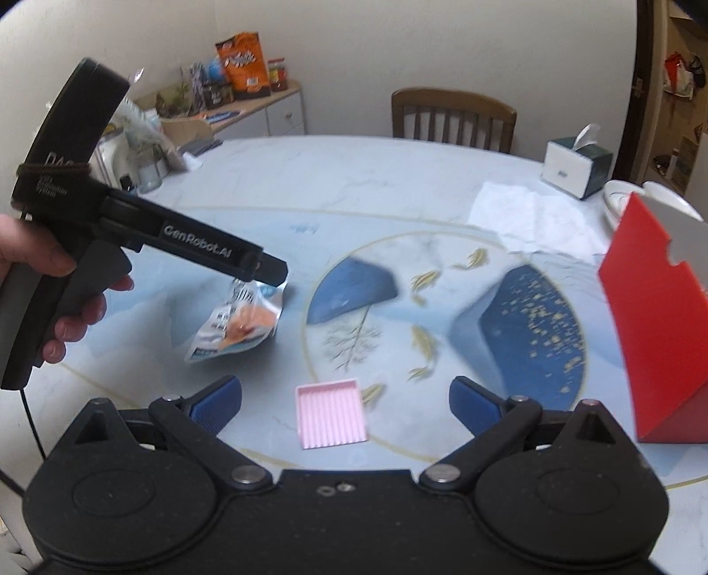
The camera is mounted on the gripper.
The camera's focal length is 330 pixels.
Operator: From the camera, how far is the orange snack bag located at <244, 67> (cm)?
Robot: About 88.8 centimeters
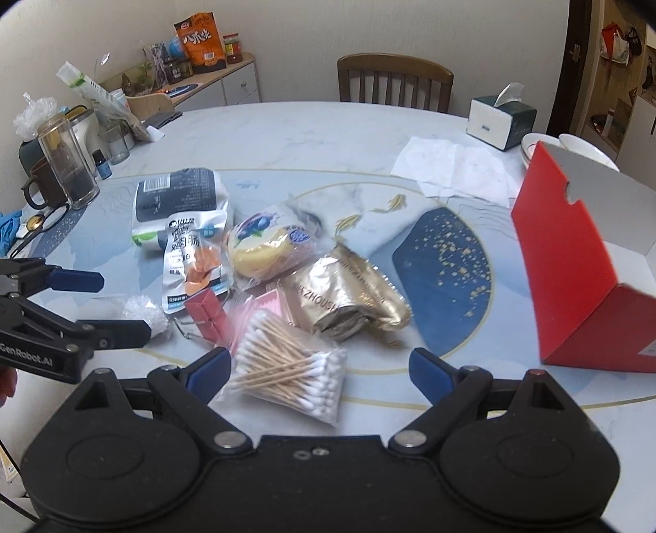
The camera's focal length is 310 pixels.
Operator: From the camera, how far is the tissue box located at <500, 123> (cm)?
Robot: About 40.7 centimeters
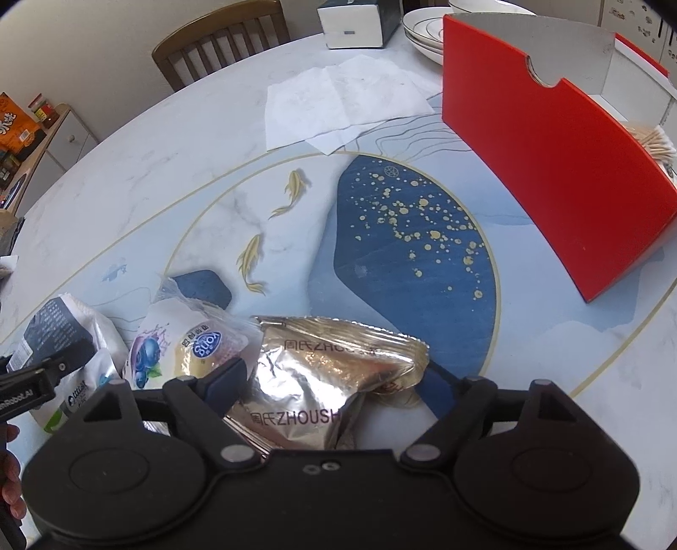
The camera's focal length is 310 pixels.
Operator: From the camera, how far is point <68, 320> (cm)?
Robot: About 17.4 centimeters
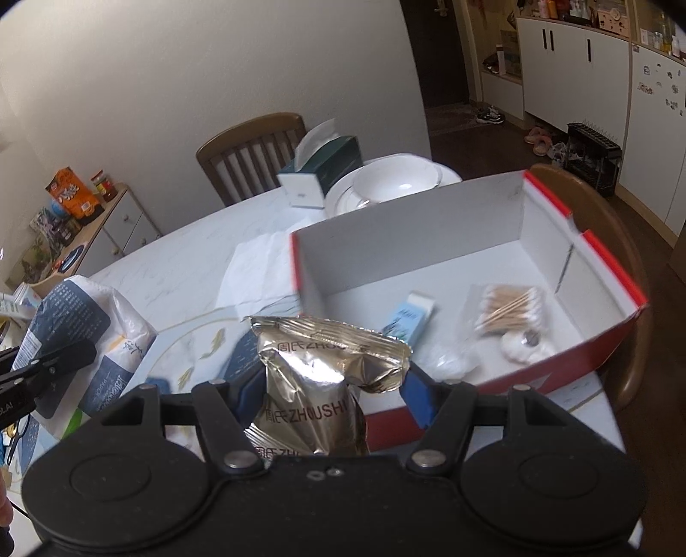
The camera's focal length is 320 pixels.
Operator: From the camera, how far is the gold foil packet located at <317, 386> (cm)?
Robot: About 12.6 centimeters
